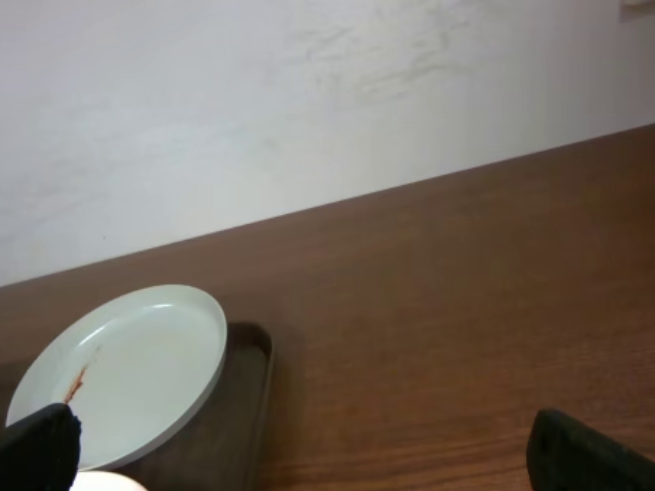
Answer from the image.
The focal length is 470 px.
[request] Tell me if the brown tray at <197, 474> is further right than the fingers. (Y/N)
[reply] N.
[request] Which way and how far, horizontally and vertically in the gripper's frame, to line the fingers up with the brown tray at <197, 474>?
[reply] Left by 6.8 cm, down by 18.3 cm.
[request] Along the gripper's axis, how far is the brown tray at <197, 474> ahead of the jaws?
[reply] Around 14.6 cm.
